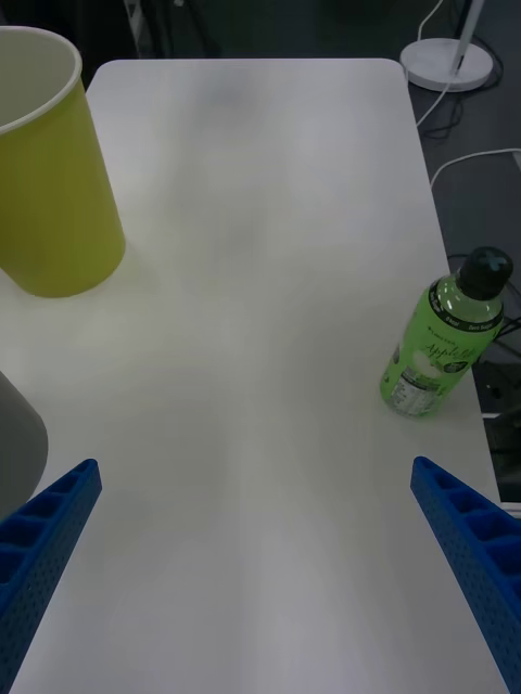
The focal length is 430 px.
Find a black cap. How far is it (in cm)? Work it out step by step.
Pixel: (483, 273)
Edges: (470, 297), (498, 250)
Apparent span = sqrt((498 - 470)^2 + (297 - 250)^2) = 55 px
Physical span ≈ 3.6 cm
Distance from the camera = focal length * physical span / apparent span = 430 * 3.6 / 55 = 28.1 cm
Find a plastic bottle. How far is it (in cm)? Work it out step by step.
Pixel: (449, 326)
Edges: (417, 305), (479, 355)
Apparent span = sqrt((479 - 417)^2 + (355 - 305)^2) = 80 px
Physical span ≈ 6.1 cm
Distance from the camera = focal length * physical span / apparent span = 430 * 6.1 / 80 = 32.8 cm
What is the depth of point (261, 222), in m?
0.604
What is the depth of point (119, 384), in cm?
47.8
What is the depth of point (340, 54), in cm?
230.9
